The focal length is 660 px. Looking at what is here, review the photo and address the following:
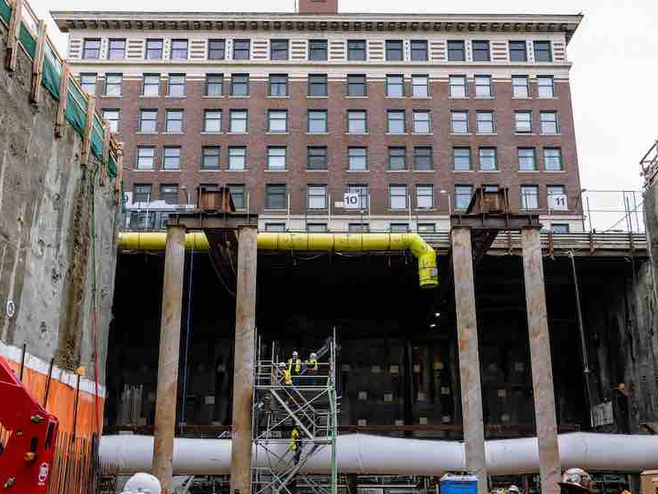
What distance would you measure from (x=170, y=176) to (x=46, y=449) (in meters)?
33.0

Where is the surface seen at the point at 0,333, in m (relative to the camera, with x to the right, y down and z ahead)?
(-7.93, 2.10, 15.95)

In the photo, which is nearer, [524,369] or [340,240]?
[340,240]

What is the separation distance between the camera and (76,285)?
20803 millimetres

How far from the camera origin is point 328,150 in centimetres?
3910

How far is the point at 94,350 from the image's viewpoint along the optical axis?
22395mm

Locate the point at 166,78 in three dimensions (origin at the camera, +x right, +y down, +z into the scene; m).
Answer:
(-9.83, -10.18, 40.78)

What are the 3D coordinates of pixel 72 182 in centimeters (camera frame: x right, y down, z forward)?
(-796, -199, 2078)

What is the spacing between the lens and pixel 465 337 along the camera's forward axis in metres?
22.3

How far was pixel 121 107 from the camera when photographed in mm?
40012

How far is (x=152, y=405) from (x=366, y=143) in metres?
19.1

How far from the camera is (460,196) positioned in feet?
125

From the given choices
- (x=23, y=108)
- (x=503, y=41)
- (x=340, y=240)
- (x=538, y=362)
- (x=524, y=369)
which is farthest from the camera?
(x=503, y=41)

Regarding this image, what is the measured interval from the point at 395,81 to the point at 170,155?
1437cm

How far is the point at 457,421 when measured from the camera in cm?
3429

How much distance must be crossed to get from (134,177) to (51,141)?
62.1 feet

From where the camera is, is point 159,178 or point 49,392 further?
point 159,178

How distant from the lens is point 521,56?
1666 inches

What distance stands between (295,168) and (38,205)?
21264mm

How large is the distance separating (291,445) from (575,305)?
2034 centimetres

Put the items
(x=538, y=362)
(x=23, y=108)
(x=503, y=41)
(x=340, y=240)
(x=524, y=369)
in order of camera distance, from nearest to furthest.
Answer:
(x=23, y=108) < (x=538, y=362) < (x=340, y=240) < (x=524, y=369) < (x=503, y=41)

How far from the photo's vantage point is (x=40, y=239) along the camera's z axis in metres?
18.4

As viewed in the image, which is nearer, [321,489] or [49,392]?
[49,392]
